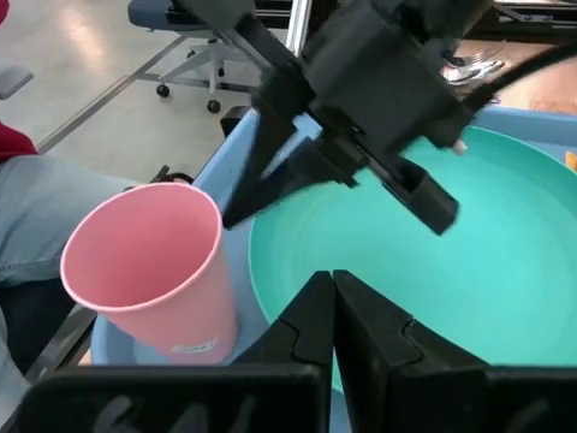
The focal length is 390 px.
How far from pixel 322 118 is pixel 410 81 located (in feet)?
0.22

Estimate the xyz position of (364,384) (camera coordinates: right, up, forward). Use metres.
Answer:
(0.015, -0.032, 0.074)

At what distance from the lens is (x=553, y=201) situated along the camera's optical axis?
287 mm

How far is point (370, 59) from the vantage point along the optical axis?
129 millimetres

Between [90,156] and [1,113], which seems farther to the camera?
[1,113]

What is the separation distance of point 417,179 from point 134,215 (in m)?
0.16

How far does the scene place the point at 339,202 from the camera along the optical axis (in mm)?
323

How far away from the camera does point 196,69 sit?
2.31 m

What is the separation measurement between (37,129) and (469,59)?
2.31 m

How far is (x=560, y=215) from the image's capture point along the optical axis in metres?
0.28

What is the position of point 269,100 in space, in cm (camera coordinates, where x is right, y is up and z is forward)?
(-0.9, 5.5, 18.5)

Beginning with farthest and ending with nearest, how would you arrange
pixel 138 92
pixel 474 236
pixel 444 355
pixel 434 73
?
pixel 138 92 > pixel 474 236 > pixel 434 73 > pixel 444 355

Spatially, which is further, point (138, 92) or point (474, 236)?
point (138, 92)

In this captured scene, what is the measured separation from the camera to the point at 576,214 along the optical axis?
10.79 inches

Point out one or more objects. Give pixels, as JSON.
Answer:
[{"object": "cup", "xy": [165, 283]}]

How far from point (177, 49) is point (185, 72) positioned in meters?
0.36

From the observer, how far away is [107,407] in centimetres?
3.6

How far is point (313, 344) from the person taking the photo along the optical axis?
64 millimetres
